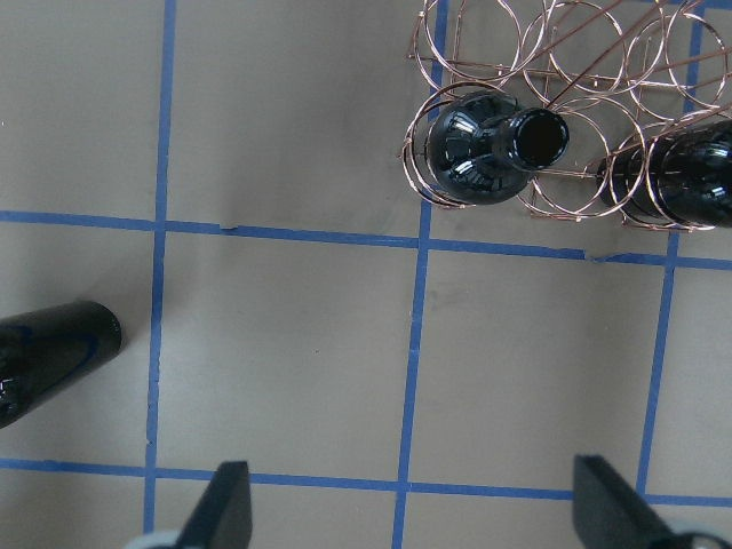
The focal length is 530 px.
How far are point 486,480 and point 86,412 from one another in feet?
1.29

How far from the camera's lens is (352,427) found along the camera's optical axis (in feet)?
1.69

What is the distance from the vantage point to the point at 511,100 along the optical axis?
332 millimetres

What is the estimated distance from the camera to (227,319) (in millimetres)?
501

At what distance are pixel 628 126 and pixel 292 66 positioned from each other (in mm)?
312

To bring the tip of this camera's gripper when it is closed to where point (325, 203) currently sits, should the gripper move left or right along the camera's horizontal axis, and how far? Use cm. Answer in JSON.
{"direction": "left", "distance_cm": 5.2}

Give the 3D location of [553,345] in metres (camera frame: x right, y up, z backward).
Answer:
(0.177, -0.069, -0.511)

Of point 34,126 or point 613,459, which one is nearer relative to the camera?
point 34,126

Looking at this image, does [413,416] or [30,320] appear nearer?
[30,320]

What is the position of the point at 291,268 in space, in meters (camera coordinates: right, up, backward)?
(-0.072, 0.006, -0.498)

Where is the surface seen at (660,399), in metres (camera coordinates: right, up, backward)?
(0.286, -0.122, -0.520)

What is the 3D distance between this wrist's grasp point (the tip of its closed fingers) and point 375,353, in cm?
34.8

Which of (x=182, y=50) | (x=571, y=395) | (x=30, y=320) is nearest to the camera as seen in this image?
(x=30, y=320)

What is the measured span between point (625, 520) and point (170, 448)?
482mm

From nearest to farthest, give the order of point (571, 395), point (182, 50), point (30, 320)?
point (30, 320)
point (182, 50)
point (571, 395)

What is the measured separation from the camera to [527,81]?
1.494 feet

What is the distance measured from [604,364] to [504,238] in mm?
158

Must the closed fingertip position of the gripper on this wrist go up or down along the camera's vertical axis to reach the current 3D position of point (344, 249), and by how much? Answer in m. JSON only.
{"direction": "up", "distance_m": 0.081}

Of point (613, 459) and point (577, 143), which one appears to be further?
point (613, 459)

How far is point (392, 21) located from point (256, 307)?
28.9 cm

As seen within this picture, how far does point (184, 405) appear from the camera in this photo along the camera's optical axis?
1.670ft

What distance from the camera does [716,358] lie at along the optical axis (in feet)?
1.70

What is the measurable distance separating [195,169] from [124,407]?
0.776ft

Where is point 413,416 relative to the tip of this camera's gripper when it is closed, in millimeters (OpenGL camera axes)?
(32, -80, -355)

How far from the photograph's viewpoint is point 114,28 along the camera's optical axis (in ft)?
1.55

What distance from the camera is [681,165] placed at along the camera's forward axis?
36.2 cm

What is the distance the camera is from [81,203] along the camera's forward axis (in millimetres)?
487
